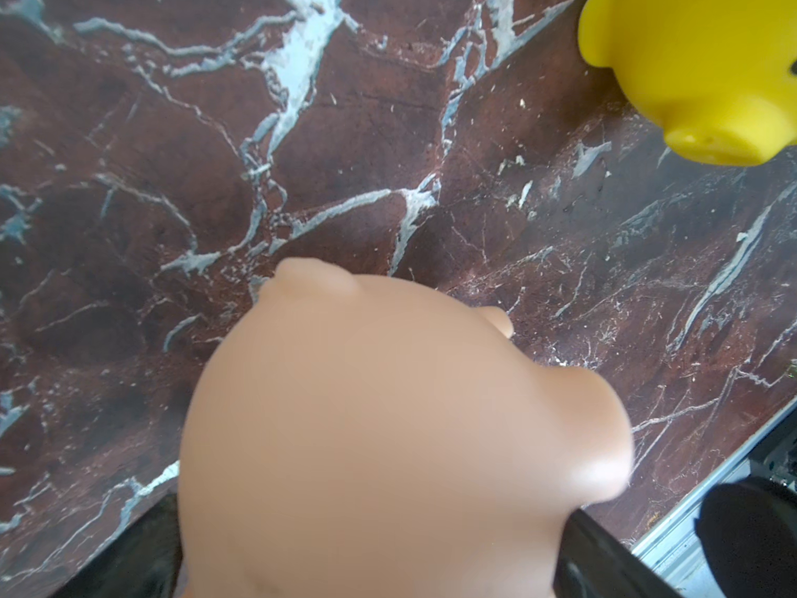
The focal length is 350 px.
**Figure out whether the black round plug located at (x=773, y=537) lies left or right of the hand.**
right

